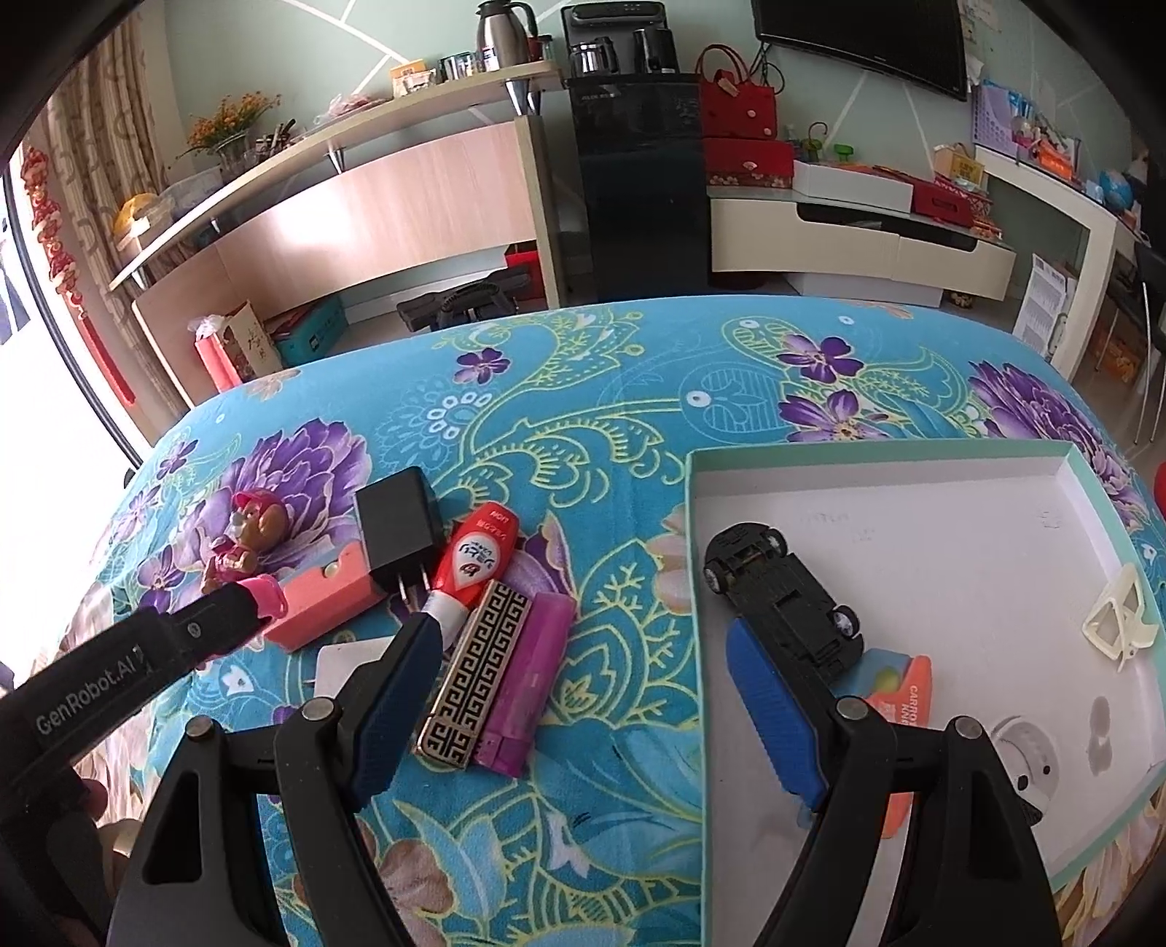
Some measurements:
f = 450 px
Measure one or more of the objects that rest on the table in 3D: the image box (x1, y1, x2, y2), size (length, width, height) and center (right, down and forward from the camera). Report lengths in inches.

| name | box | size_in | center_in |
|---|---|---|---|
| black power adapter | [355, 466, 445, 605] | [2.2, 1.6, 1.0] | [-3.4, 1.2, 8.1] |

